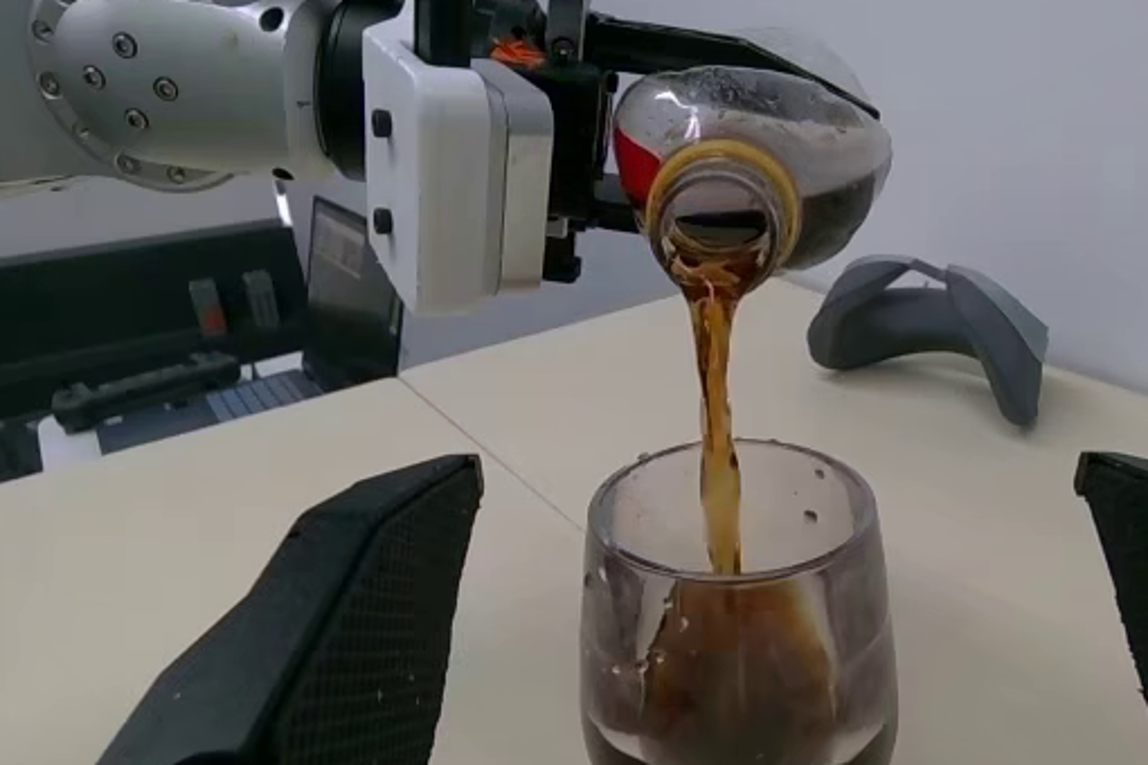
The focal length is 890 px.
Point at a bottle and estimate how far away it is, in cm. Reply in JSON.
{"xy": [759, 163], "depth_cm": 16.4}
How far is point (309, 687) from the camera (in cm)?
6.1
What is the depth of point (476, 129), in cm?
17.4
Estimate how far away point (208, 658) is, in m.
0.06
